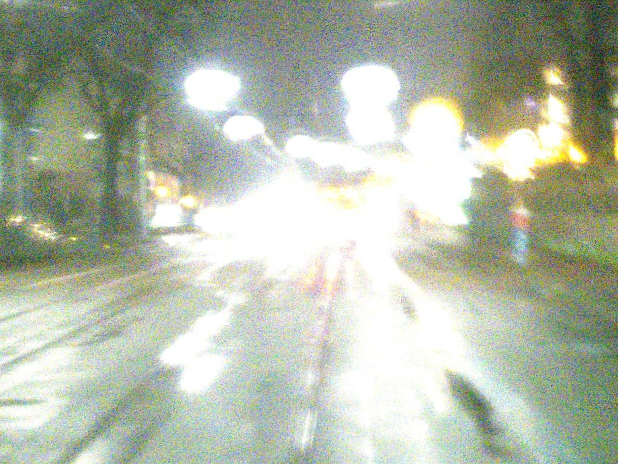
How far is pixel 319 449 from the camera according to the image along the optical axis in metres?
10.5

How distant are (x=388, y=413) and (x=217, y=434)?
1758mm

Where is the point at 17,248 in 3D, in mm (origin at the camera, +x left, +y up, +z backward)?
(8406, -468, -48600)

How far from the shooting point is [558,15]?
203 ft

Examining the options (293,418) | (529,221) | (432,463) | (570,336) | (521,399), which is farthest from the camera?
(529,221)

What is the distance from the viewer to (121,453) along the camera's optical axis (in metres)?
10.3

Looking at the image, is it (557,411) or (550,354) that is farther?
(550,354)

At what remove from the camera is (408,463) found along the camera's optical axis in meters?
9.77

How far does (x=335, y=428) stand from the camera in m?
11.3

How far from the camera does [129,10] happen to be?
47.2 m

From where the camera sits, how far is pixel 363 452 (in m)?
10.1

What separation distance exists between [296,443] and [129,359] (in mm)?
5855

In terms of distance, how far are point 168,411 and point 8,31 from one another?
125ft

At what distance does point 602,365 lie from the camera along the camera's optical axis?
15554 mm

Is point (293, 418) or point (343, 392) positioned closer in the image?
point (293, 418)

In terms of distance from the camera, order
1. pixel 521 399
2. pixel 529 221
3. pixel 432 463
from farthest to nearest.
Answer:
pixel 529 221 > pixel 521 399 > pixel 432 463

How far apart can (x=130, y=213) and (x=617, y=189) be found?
34.0 m

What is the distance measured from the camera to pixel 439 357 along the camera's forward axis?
54.0 ft

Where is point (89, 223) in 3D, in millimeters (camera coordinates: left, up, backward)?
(8194, 315, -62792)

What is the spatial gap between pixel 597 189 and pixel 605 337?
24559 millimetres

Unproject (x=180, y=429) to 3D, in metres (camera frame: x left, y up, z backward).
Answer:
(0.88, -1.33, -11.43)

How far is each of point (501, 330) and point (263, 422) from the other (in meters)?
8.65

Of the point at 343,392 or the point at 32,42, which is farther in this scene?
the point at 32,42
